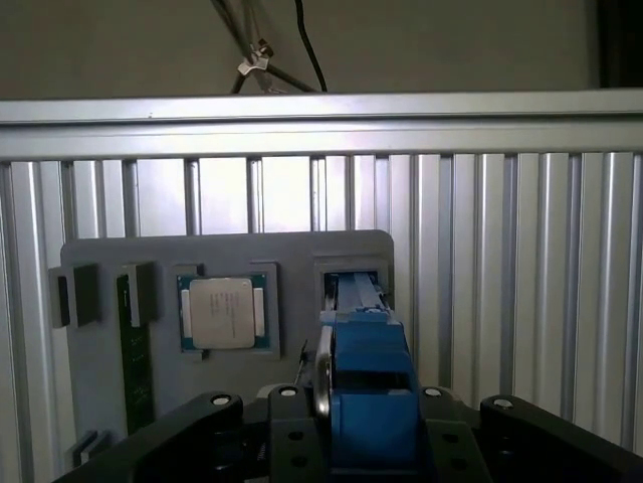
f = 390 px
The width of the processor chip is 3.7 cm.
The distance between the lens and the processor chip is 23.0 cm.
